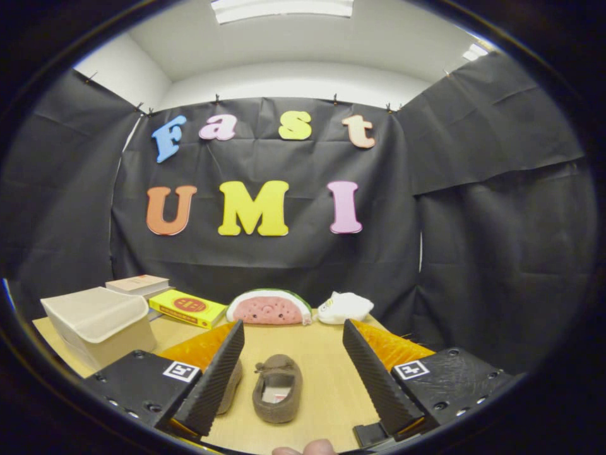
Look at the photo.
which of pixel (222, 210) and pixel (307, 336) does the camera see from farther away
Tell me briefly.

Probably pixel (222, 210).

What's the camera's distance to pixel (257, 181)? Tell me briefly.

1012 millimeters.

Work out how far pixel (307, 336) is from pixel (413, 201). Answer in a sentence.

They're about 947 millimeters apart.

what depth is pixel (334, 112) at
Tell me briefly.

Maybe 1081 millimeters.

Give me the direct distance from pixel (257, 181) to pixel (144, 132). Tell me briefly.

1031 millimeters or so.

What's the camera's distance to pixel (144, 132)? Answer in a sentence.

The depth is 936 millimeters.

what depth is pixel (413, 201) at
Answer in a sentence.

It's roughly 1017 millimeters from the lens.

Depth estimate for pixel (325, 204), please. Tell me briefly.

About 1022 millimeters.

